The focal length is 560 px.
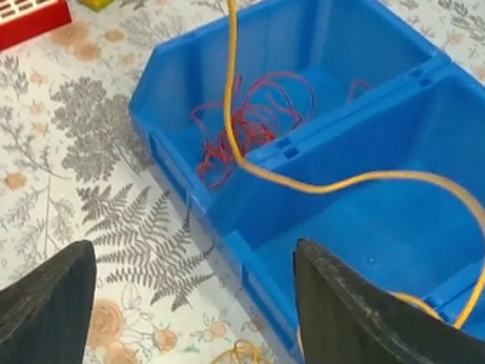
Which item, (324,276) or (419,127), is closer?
(324,276)

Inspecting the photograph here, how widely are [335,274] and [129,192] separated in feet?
1.423

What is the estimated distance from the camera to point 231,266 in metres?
0.456

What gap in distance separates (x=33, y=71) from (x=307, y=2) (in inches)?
12.27

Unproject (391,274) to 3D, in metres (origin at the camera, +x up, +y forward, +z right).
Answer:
(-0.079, 0.488, 0.126)

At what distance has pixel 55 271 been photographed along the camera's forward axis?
0.372 ft

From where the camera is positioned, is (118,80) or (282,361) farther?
(118,80)

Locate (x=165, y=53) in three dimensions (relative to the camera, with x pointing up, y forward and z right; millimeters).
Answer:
(111, 483, -68)

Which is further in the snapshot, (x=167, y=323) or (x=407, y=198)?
(x=407, y=198)

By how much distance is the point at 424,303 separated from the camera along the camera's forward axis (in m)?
0.361

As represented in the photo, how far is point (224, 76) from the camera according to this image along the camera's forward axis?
54.8 cm

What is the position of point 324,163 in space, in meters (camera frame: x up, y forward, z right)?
(0.015, 0.458, 0.065)

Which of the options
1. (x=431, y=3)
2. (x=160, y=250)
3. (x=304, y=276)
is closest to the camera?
(x=304, y=276)

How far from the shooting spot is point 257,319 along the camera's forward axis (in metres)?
0.464

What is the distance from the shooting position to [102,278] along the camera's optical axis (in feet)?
1.572

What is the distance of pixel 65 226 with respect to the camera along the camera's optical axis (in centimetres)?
50.7

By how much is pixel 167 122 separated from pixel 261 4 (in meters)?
0.141

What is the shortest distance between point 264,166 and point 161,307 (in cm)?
15.3

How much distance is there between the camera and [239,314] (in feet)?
1.529

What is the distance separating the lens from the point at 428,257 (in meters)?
0.498

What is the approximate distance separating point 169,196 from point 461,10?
0.430 m

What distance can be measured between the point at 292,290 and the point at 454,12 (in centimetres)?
42.2

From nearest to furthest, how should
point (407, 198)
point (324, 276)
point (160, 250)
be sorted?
point (324, 276)
point (160, 250)
point (407, 198)
